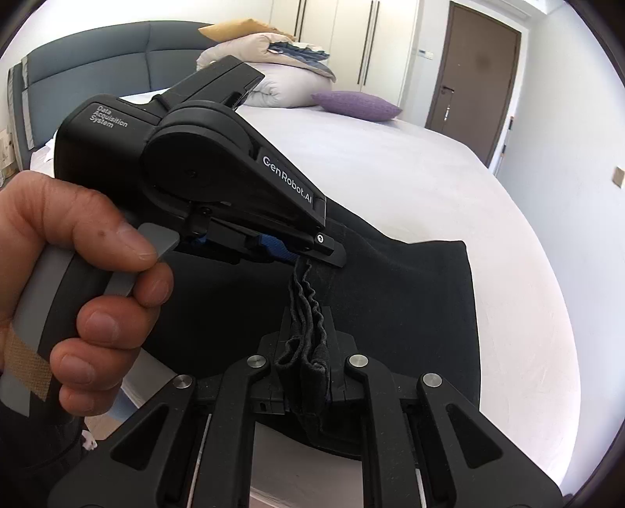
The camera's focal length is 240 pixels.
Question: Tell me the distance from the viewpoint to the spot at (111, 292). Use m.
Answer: 0.072 metres

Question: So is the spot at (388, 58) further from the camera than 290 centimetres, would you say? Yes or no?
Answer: No

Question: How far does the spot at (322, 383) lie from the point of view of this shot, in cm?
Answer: 6.6 centimetres

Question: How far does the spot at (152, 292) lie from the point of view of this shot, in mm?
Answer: 80 millimetres

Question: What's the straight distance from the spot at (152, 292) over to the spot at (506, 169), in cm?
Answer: 291.6 centimetres

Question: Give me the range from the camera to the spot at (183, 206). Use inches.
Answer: 3.6 inches

